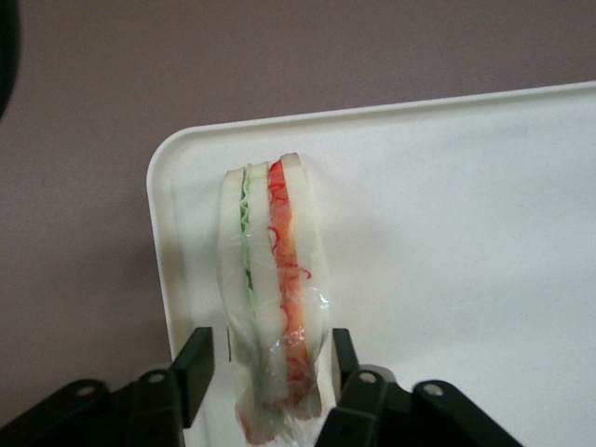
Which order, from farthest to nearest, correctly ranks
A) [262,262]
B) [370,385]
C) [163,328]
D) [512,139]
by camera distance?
[163,328] → [512,139] → [262,262] → [370,385]

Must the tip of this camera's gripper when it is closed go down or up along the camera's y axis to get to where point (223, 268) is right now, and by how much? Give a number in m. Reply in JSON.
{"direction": "up", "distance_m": 0.034}

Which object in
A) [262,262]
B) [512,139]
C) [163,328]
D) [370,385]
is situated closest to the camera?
[370,385]

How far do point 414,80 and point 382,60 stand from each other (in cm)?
2.3

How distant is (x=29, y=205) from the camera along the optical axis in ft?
0.773

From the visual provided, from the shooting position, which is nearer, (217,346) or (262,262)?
(262,262)

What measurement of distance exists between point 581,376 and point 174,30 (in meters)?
0.337

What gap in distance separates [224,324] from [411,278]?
4.85 inches

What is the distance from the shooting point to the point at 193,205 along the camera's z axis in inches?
8.99

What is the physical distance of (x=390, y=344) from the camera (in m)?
0.233

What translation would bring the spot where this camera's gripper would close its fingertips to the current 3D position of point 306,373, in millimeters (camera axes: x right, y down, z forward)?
(15, 9, -13)

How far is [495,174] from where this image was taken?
221mm

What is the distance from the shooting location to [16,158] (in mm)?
233

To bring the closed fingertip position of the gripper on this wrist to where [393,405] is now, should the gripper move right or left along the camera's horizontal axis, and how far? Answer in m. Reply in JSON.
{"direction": "right", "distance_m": 0.040}

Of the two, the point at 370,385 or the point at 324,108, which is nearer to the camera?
the point at 370,385

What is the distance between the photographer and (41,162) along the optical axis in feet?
0.763

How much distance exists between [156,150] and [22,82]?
0.098 metres

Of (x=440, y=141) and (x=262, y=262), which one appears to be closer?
(x=262, y=262)

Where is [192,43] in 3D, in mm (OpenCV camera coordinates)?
(-67, -114, 222)

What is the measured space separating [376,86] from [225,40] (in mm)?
97

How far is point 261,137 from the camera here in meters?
0.223

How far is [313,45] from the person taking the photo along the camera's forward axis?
21.9cm

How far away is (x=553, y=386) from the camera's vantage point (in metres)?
0.232

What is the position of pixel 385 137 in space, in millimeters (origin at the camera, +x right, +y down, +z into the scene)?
(52, -56, 221)

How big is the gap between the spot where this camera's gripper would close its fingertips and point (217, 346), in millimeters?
88

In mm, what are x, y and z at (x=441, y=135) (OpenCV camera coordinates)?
(86, -57, 220)

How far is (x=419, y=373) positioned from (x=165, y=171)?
0.208 m
